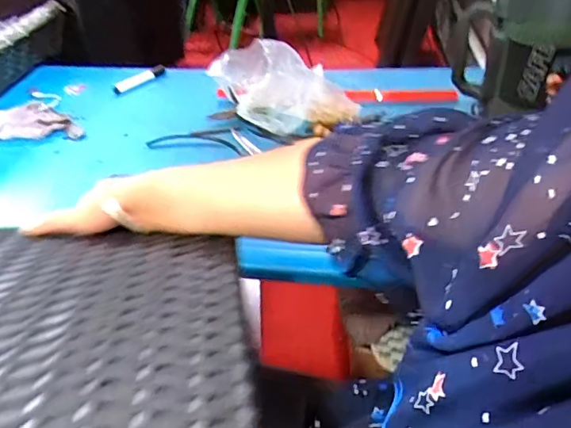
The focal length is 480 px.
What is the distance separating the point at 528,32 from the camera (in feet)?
1.958

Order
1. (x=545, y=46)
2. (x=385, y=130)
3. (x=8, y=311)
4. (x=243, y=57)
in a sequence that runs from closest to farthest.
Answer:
(x=385, y=130) < (x=8, y=311) < (x=545, y=46) < (x=243, y=57)

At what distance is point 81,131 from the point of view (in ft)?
3.184

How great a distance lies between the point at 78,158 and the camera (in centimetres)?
89.1

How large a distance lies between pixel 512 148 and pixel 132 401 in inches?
9.81

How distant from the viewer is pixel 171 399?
272mm

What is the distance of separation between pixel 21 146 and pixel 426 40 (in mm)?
1787

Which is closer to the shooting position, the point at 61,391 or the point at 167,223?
the point at 61,391

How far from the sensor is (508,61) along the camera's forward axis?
62.1cm

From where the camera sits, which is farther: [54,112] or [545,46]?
[54,112]

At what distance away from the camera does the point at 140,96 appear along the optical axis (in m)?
1.077

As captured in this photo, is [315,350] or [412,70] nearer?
[412,70]

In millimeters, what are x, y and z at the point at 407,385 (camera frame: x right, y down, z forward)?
(69, 97, 274)

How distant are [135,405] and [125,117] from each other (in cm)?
82.7

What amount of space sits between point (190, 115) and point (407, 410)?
31.59 inches

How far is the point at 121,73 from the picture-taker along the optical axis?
3.795ft

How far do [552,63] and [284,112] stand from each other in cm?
47.8

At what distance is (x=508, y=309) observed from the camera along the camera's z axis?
0.211m

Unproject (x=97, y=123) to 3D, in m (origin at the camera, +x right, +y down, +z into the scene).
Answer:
(-0.385, -0.186, 0.990)

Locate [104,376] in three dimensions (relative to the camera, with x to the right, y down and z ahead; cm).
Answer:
(-10.8, 9.7, 28.7)

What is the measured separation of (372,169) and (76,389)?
0.764ft

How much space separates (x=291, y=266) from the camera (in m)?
0.639

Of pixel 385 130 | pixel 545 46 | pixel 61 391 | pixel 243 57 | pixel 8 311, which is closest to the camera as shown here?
pixel 61 391
